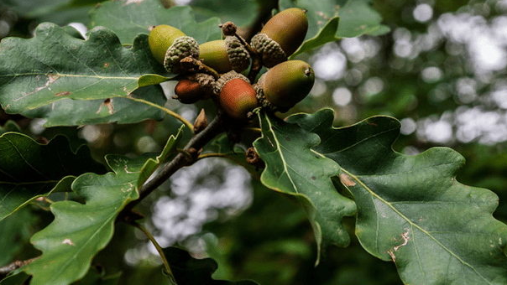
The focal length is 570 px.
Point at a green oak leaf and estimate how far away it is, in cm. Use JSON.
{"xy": [60, 68], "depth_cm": 22.0}
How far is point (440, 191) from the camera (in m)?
0.20
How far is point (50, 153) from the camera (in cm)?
23.4
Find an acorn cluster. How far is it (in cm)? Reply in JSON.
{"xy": [234, 64], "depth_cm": 21.8}
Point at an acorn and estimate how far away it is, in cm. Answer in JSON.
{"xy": [284, 85], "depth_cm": 19.8}
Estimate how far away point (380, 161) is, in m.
0.21
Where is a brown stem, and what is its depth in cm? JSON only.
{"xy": [178, 162], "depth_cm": 22.6}
